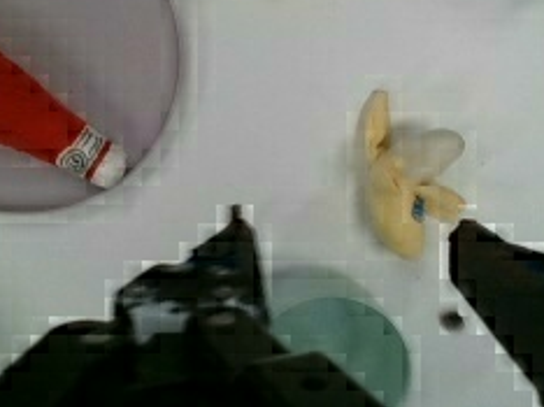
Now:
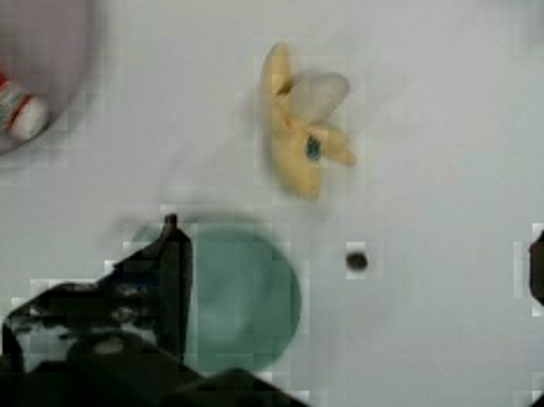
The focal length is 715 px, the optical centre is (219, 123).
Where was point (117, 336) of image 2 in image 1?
on the gripper
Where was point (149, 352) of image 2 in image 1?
on the gripper
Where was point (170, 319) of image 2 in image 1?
on the gripper
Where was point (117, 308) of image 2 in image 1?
on the gripper
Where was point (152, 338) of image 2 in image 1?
on the gripper
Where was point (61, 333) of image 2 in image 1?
on the gripper
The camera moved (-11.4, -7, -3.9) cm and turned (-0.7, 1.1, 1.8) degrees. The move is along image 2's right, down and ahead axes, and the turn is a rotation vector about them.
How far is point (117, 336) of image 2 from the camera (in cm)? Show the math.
In image 1: it moves with the camera, so can't triangulate
Depth by eye ≈ 10.3 cm
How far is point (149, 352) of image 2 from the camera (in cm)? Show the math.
In image 1: it moves with the camera, so can't triangulate
Depth by eye ≈ 10.0 cm
